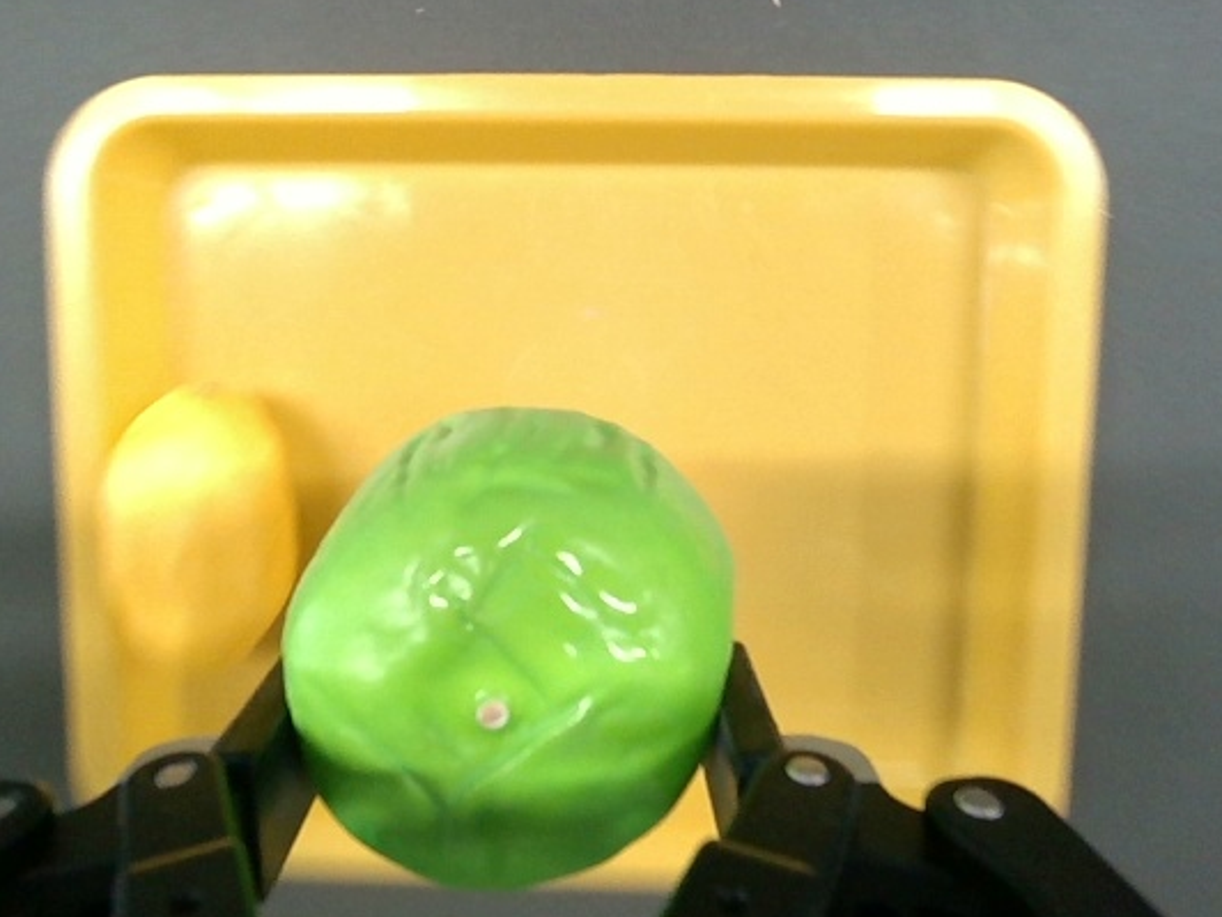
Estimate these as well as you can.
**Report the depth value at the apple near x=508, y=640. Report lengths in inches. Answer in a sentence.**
The apple near x=508, y=640 is at a depth of 4.9 in.

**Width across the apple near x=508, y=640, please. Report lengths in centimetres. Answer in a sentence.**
The physical width of the apple near x=508, y=640 comes out to 6.7 cm.

